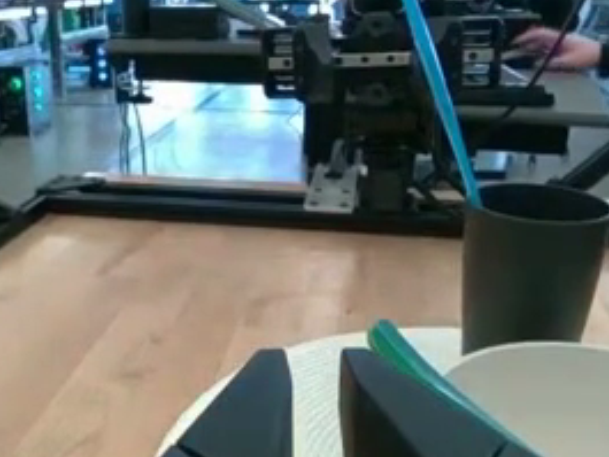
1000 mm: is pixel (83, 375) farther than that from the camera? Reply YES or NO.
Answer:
NO.
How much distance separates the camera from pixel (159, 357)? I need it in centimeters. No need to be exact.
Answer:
Approximately 50 cm.
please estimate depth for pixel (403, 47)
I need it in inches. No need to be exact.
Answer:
Approximately 24 in.
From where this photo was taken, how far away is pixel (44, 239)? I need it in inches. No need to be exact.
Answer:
Approximately 28 in.
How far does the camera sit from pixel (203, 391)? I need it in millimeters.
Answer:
Approximately 463 mm.
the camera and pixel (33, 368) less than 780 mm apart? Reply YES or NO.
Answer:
YES.
